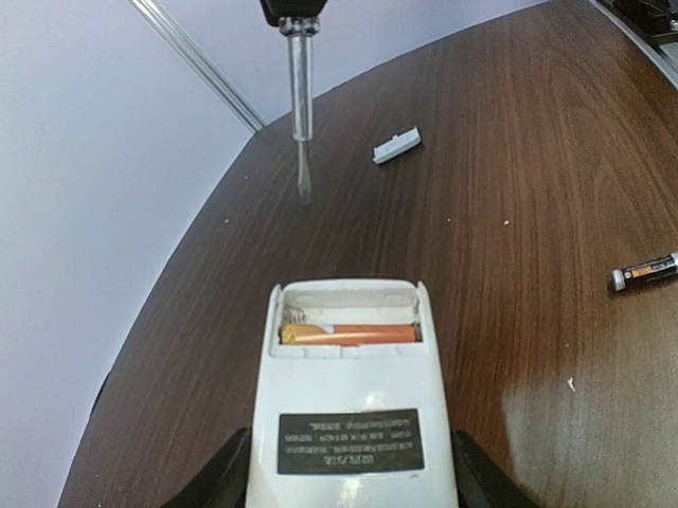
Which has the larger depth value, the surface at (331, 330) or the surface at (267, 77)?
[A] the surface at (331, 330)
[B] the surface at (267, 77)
B
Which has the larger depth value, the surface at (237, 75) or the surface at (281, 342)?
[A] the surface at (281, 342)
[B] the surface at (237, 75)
B
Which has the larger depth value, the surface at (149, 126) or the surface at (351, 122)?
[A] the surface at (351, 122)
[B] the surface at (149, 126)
B
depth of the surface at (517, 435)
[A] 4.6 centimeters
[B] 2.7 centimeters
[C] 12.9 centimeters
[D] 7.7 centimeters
C
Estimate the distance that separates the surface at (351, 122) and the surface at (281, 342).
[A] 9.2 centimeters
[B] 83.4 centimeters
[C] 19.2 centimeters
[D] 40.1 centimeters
D
